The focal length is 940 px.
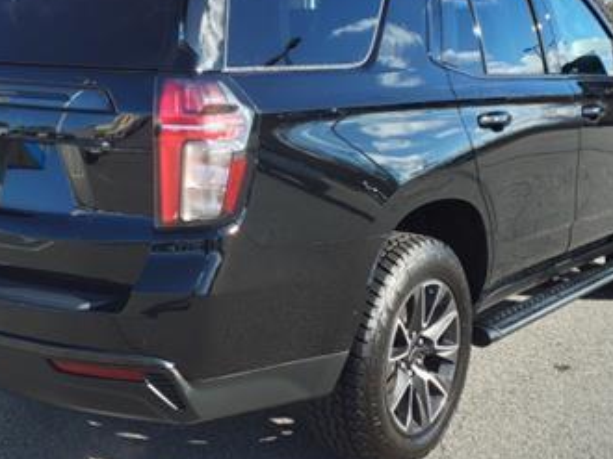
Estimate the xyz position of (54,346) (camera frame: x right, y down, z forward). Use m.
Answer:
(-0.72, 0.34, 2.66)

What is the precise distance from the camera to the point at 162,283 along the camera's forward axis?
2.58m

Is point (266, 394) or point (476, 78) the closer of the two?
point (266, 394)

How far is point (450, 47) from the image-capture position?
3699 millimetres

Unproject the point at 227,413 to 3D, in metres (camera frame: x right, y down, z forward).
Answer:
(-0.23, 0.54, 2.78)

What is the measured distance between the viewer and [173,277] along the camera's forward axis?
8.45 feet

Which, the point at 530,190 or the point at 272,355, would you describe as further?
the point at 530,190

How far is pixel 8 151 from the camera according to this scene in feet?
9.14

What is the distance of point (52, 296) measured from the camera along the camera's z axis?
2.69 m

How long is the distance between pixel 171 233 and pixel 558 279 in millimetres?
3032

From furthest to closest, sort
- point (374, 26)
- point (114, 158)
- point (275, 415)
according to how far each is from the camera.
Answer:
point (275, 415) > point (374, 26) > point (114, 158)

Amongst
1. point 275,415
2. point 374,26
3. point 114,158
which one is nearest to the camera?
point 114,158

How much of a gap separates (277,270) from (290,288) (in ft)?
0.30

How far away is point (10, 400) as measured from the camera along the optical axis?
399cm

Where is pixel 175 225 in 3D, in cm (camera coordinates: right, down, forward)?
(-36, -1, 259)

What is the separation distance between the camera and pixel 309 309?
290cm

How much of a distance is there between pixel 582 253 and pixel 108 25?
9.95 feet

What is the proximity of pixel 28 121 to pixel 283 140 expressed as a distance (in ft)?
2.46

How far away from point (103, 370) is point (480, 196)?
1712 millimetres

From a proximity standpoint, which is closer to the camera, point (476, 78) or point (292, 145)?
point (292, 145)

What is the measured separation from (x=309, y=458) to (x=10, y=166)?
1.58m

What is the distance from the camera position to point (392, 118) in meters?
3.21

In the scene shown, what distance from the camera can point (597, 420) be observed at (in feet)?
13.2
